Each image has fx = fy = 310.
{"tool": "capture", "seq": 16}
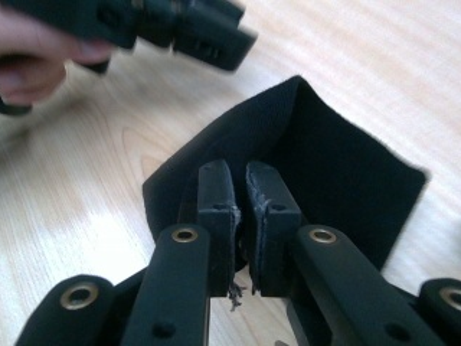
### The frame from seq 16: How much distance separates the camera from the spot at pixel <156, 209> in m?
roughly 0.158 m

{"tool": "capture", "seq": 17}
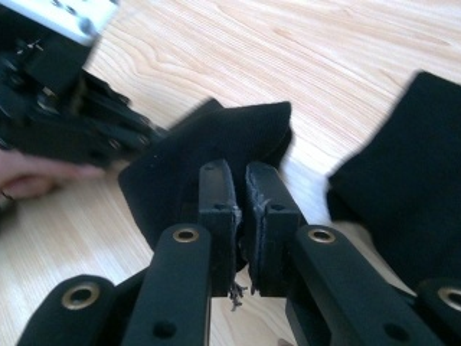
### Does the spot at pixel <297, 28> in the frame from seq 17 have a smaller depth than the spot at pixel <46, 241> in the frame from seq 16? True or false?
false

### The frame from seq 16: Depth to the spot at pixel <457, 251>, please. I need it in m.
roughly 0.154 m

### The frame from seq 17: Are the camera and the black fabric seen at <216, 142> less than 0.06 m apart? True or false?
false

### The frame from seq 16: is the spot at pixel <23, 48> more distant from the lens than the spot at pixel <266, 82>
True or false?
false

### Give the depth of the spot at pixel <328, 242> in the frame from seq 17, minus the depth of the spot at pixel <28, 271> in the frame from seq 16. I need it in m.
-0.095 m

